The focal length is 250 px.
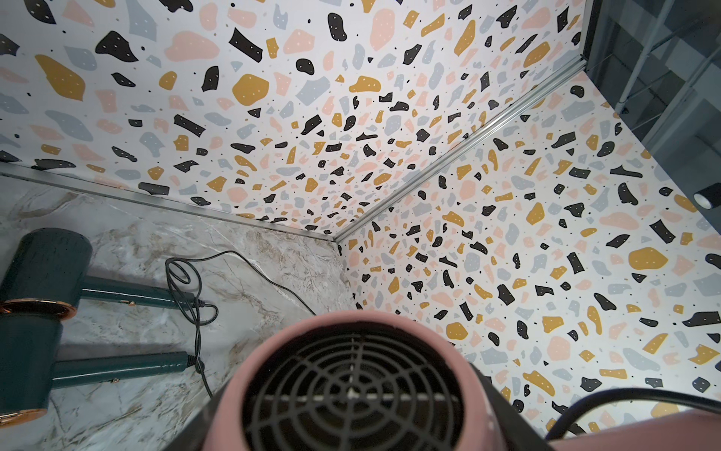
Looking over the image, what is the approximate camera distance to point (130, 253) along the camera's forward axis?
1.597 feet

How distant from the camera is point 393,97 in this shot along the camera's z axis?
60.8 cm

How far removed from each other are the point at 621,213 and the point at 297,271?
907mm

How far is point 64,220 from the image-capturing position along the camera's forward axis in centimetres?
43.5

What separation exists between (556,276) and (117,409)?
0.997m

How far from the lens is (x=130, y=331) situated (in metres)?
0.434

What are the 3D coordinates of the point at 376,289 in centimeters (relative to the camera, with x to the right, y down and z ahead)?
(8.2, 20.5, 100.2)

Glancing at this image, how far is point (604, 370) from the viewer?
63.4 cm

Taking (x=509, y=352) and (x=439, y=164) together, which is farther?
(x=439, y=164)

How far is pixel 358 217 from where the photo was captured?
1063 mm

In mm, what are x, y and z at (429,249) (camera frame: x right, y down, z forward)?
(265, 51, 914)

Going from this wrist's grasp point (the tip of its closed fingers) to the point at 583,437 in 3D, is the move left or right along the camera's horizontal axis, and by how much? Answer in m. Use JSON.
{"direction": "right", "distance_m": 0.095}

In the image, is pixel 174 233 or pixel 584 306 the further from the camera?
pixel 584 306

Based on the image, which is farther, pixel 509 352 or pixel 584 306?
pixel 509 352

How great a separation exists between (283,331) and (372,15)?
1.752 ft

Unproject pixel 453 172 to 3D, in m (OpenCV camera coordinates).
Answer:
(0.343, -0.204, 0.890)

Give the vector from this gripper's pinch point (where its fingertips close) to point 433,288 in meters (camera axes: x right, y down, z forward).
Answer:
(0.273, 0.129, 0.797)

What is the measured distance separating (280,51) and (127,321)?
51.1 cm

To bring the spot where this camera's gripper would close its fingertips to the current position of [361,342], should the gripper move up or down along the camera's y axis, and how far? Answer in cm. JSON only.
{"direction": "up", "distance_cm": 1.7}

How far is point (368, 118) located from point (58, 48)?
521 millimetres

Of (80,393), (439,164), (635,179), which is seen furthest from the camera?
(439,164)

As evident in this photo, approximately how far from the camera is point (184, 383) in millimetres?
458

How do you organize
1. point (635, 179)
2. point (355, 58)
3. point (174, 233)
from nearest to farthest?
point (355, 58), point (174, 233), point (635, 179)

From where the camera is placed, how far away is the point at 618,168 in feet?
2.189

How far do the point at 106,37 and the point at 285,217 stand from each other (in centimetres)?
56.7

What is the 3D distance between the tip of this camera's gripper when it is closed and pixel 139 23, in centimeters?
50.2

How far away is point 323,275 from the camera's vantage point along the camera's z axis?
90.9 centimetres
